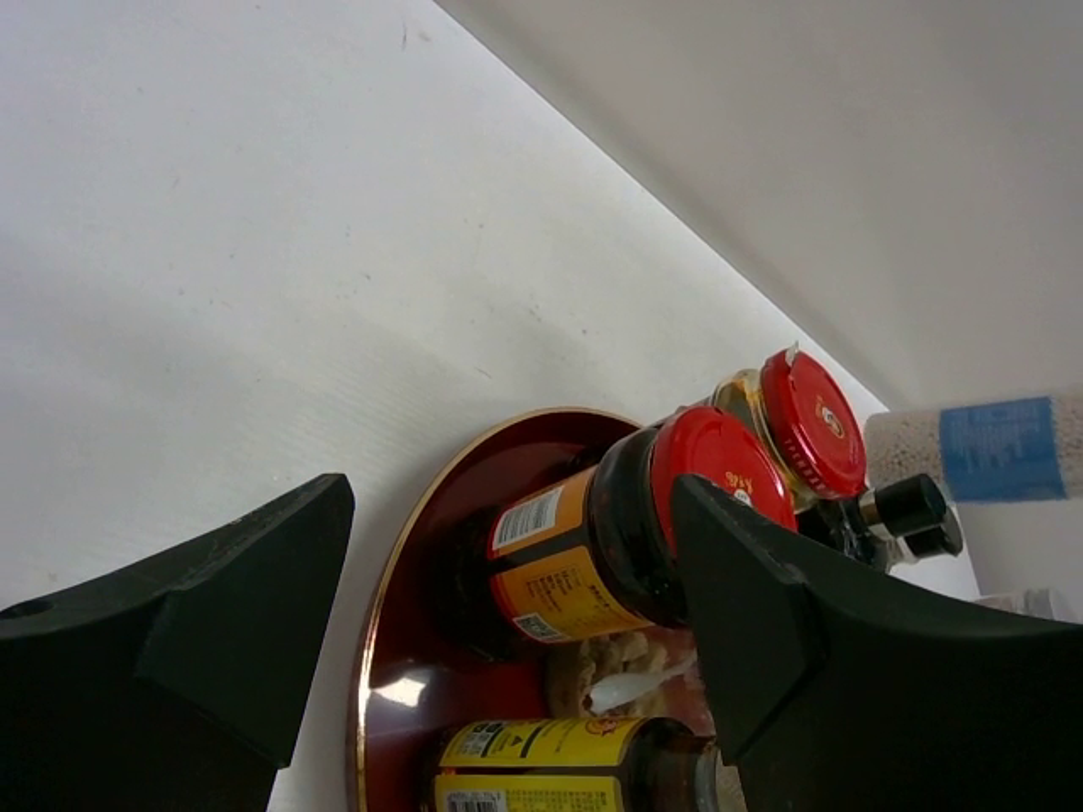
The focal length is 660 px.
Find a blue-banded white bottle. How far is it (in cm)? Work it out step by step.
Position in the image: (990, 449)
Edge pixels: (972, 405), (983, 502)
Size in the image = √((983 − 972)² + (502 − 405)²) = 98 px
Physical size ≈ 5.3 cm
Distance = focal length × physical size ÷ size in the image = 660 × 5.3 ÷ 98 = 35.7 cm
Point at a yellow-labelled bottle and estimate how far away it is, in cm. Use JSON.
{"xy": [542, 762], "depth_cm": 20.2}
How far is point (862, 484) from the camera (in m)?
0.27
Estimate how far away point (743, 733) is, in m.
0.10
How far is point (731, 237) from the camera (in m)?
0.63
